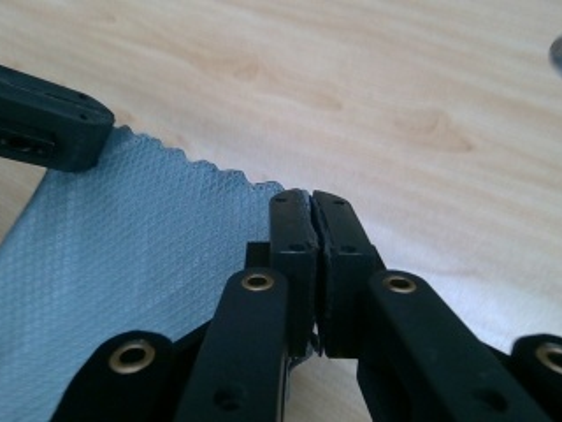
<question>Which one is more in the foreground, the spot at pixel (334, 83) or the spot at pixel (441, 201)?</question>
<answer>the spot at pixel (441, 201)</answer>
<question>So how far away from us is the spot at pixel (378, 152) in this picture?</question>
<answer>around 187 millimetres</answer>
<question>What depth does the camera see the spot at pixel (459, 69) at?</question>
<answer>around 211 millimetres</answer>
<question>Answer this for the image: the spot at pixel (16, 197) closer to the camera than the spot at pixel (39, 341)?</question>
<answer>no</answer>
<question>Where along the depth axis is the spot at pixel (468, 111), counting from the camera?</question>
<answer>around 197 millimetres</answer>
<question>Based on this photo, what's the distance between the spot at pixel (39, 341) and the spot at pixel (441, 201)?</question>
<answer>around 170 millimetres</answer>
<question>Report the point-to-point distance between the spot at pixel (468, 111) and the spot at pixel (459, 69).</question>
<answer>around 31 millimetres</answer>
